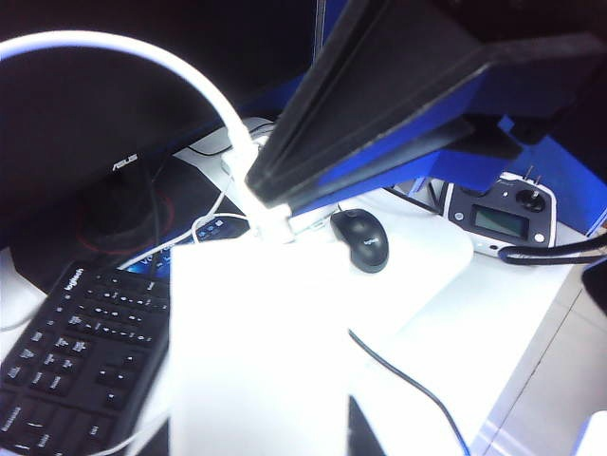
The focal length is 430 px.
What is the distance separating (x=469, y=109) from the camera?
99mm

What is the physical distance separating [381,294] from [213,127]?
395mm

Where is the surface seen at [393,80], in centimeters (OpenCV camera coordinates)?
(1.8, -3.4, 9.8)

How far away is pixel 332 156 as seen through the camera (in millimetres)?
97

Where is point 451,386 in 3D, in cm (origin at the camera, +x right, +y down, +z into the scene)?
(16.0, 18.0, 49.5)

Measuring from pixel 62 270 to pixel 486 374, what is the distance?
1.685 feet

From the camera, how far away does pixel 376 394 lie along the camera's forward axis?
1.544ft

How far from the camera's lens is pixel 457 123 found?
0.119m

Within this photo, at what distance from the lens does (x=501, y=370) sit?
51.4 centimetres

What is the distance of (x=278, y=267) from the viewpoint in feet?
0.302

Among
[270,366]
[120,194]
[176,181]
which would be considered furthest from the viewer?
[176,181]

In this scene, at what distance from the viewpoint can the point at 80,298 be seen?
0.462 meters

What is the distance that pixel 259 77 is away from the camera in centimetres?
55.8

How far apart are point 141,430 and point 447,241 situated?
0.437 m

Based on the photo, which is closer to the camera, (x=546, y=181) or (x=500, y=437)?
(x=546, y=181)

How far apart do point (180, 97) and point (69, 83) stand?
121mm

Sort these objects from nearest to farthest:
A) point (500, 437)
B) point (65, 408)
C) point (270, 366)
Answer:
point (270, 366)
point (65, 408)
point (500, 437)

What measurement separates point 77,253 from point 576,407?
1.375 metres

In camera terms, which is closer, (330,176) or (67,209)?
(330,176)

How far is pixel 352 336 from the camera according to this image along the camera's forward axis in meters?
0.496

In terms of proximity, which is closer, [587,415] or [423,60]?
[423,60]

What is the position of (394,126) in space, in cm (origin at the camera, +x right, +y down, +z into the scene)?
(1.8, -2.2, 9.3)

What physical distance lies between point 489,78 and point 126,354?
0.431 meters
